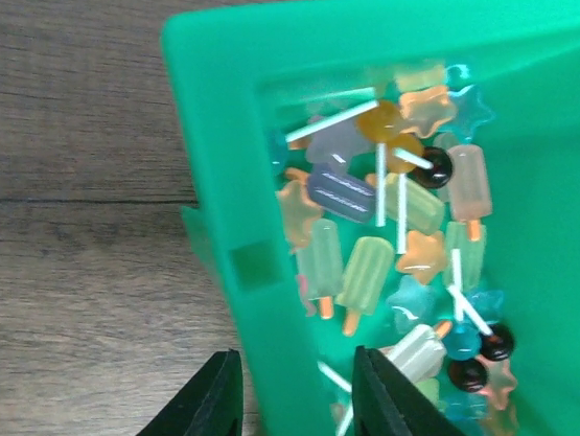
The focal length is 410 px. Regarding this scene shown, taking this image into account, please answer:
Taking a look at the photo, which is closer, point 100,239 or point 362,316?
point 100,239

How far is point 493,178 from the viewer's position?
0.500 feet

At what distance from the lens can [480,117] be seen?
148mm

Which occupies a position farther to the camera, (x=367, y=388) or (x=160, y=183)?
(x=160, y=183)

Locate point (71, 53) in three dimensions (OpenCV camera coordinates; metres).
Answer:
(-0.063, -0.047, 0.118)

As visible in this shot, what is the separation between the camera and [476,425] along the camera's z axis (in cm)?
15.7

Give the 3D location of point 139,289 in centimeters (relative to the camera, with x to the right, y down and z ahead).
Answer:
(-4.7, 2.2, 12.8)

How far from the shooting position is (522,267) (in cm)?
14.9

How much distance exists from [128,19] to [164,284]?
0.081m

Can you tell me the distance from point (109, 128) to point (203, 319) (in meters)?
0.066

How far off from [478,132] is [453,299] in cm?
6.4

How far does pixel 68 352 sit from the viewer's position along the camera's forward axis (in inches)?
4.83

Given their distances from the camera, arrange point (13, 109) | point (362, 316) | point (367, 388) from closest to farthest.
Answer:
1. point (367, 388)
2. point (13, 109)
3. point (362, 316)

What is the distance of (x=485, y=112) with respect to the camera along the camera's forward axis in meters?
0.147

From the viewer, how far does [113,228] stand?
12.5 centimetres

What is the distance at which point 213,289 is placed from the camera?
13.5cm

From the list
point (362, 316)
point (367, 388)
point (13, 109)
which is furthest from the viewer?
point (362, 316)

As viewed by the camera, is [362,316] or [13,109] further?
[362,316]

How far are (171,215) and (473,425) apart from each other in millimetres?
139

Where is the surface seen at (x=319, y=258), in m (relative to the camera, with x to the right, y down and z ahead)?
(0.010, 0.013, 0.135)

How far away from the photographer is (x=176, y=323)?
5.20 inches

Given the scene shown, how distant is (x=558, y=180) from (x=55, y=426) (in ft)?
0.575

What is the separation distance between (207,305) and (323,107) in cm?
7.4
